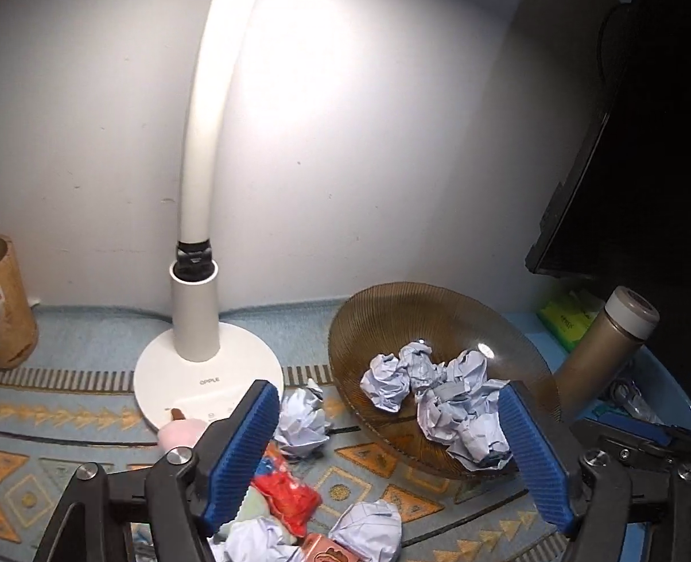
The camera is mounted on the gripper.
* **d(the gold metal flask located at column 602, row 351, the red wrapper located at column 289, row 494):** 35.7 centimetres.
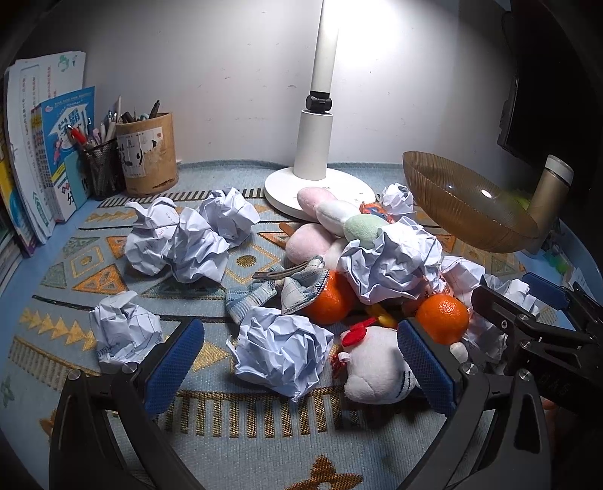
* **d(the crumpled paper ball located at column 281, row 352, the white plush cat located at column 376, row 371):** 5.1 centimetres.
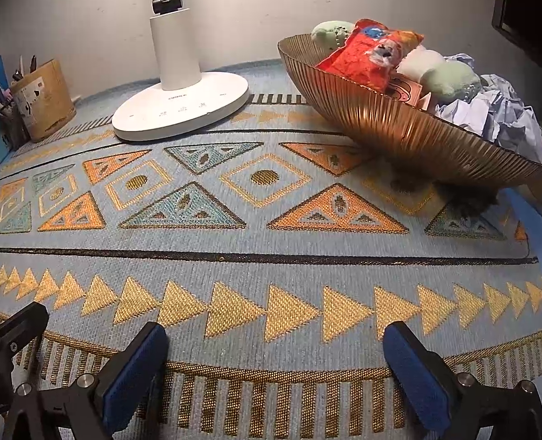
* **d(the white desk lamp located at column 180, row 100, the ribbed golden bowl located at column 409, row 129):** 22.5 centimetres.
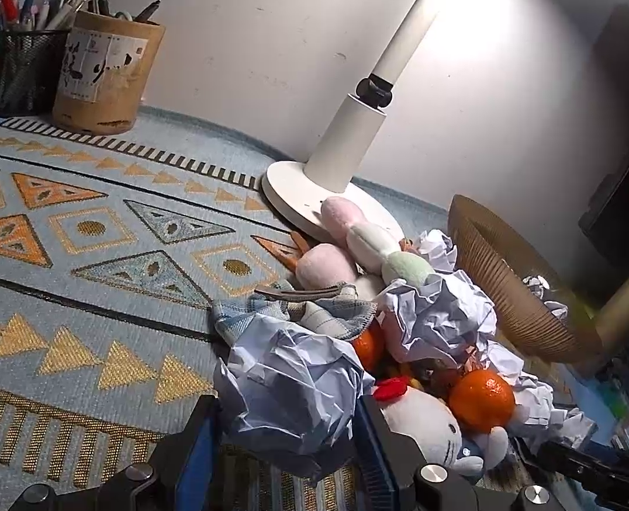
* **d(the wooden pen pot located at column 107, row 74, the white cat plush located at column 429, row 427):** 36.4 centimetres.
